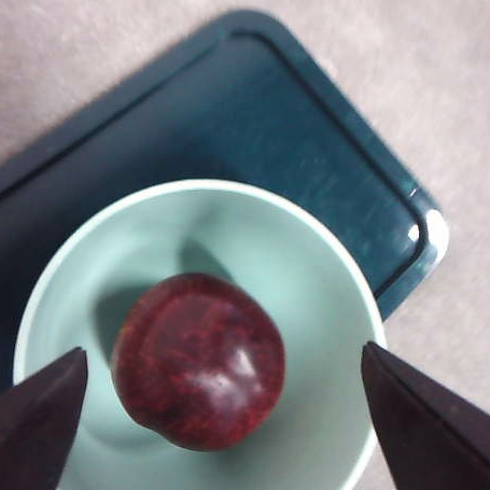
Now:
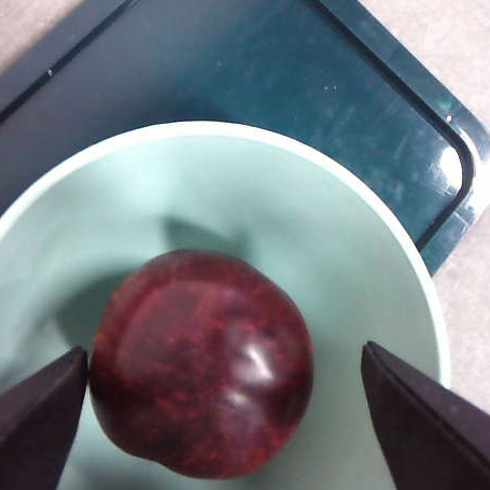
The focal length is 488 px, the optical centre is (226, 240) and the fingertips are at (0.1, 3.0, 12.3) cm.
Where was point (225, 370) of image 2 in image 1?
[222, 361]
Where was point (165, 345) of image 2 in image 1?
[180, 338]
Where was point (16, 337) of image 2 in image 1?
[62, 325]
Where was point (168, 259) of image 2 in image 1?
[185, 278]
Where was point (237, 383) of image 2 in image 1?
[229, 372]
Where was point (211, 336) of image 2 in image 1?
[214, 335]
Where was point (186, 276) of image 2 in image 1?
[199, 291]
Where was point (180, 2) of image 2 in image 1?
[209, 83]
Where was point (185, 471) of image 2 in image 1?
[180, 438]
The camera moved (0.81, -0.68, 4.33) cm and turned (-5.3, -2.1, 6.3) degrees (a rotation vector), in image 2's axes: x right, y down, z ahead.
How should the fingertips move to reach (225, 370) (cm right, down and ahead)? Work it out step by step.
In image 1: (222, 361)
Lens distortion: small
With the camera's turn undone = (222, 361) rotated by (5.3, 2.1, -6.3) degrees = (250, 313)
Shift in y = 313 - 370 = -57 px
Pixels from centre = 313 - 240 = 73 px
Depth = (focal length · move down - pixels from centre · move ahead) / shift = (488 · (-0.68) - 73 · 4.33) / (-57) = (-331.84 - 316.09) / (-57) = -647.93 / (-57) = 11.4 cm
Right of the camera = (x - centre x) · depth / focal length = (225 - 226) · 11.4 / 488 = 0.0 cm
Down from the camera = (y - centre y) · depth / focal length = (370 - 240) · 11.4 / 488 = 3.0 cm
From the fingertips = (right, down, depth) - fingertips = (0.0, 3.0, 11.4) - (0.1, 3.0, 12.3) = (-0.1, 0.0, -0.9) cm
If I closed now, would that point be between the fingertips? yes
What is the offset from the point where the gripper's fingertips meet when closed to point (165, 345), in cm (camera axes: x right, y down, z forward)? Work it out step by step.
In image 1: (180, 338)
Lens distortion: small
With the camera's turn undone = (180, 338) rotated by (5.3, 2.1, -6.3) degrees = (207, 295)
Shift in y = 295 - 345 = -50 px
Pixels from centre = 295 - 240 = 55 px
Depth = (focal length · move down - pixels from centre · move ahead) / shift = (488 · (-0.68) - 55 · 4.33) / (-50) = (-331.84 - 238.15) / (-50) = -569.99 / (-50) = 11.4 cm
Right of the camera = (x - centre x) · depth / focal length = (165 - 226) · 11.4 / 488 = -1.4 cm
Down from the camera = (y - centre y) · depth / focal length = (345 - 240) · 11.4 / 488 = 2.5 cm
From the fingertips = (right, down, depth) - fingertips = (-1.4, 2.5, 11.4) - (0.1, 3.0, 12.3) = (-1.5, -0.5, -0.9) cm
If I closed now, would that point be between the fingertips? yes
